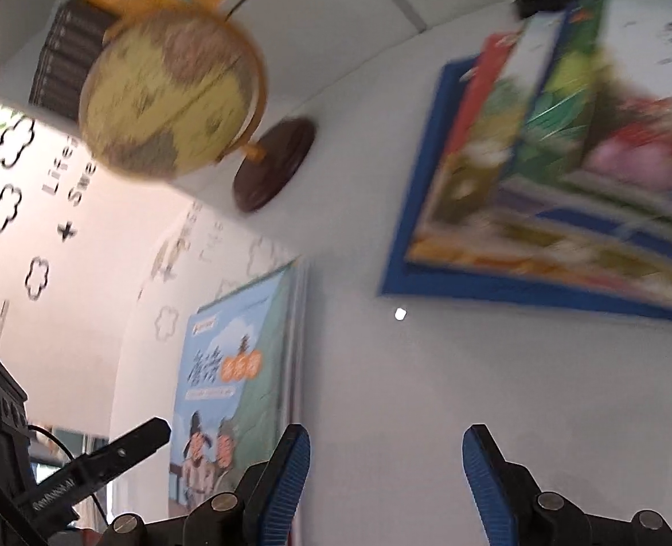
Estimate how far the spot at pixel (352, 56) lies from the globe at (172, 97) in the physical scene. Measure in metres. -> roughly 0.231 metres
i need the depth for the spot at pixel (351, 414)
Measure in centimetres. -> roughly 18.1 centimetres
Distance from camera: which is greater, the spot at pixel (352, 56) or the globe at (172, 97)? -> the spot at pixel (352, 56)
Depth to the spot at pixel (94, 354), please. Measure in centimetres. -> roughly 122.0 centimetres
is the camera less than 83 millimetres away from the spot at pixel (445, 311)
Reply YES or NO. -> NO
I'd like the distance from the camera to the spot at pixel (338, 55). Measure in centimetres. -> roughly 37.6 centimetres
